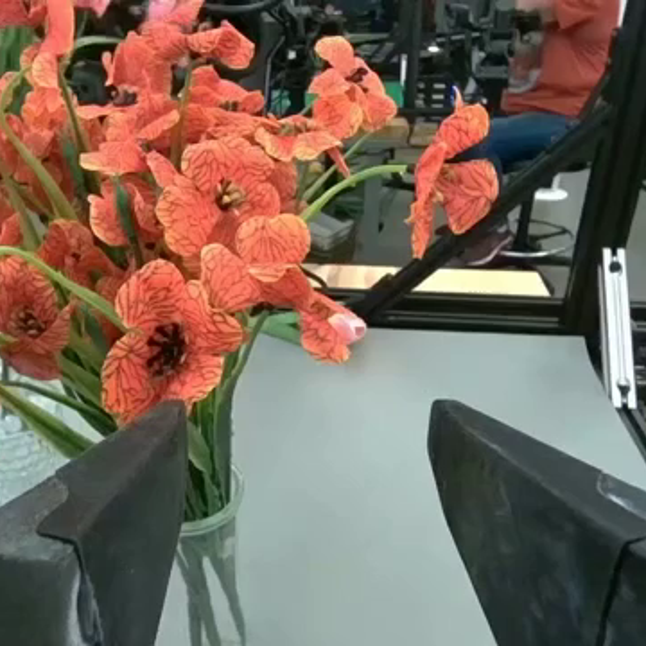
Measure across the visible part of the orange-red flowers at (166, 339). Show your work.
Real span: about 3.3 cm
Edges: (117, 418), (202, 282)
Apparent span = sqrt((202 - 117)^2 + (418 - 282)^2) = 160 px
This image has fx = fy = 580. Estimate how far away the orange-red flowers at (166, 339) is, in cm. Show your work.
Depth = focal length * real span / apparent span = 580 * 3.3 / 160 = 12.0 cm
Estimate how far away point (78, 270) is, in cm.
17.1
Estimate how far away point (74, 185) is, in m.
0.189
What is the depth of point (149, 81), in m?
0.202
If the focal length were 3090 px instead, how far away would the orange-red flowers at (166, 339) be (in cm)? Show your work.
Depth = focal length * real span / apparent span = 3090 * 3.3 / 160 = 63.7 cm
